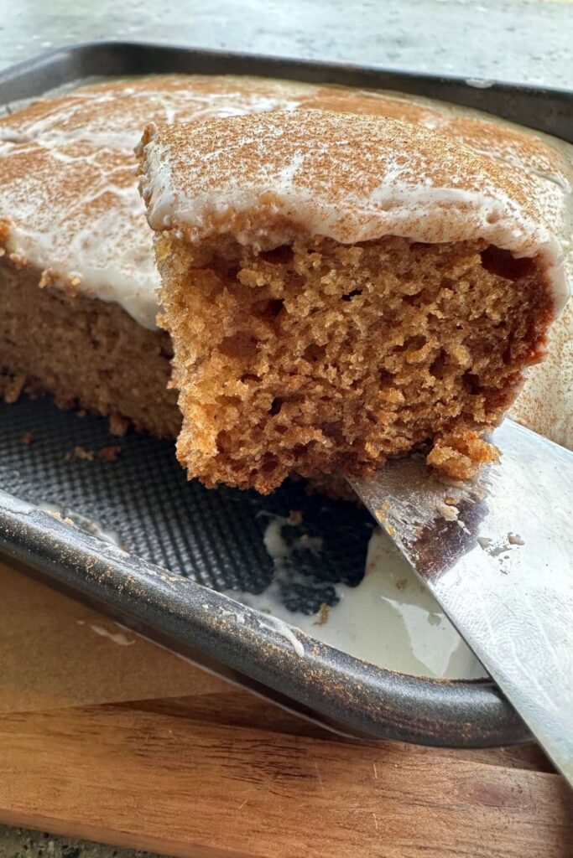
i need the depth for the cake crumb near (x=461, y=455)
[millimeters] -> about 176 mm
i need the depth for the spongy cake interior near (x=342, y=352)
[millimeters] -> about 170 mm
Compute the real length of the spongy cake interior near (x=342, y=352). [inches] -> about 2.3 in
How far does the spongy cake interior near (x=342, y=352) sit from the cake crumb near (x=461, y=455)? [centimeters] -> about 2.7 cm
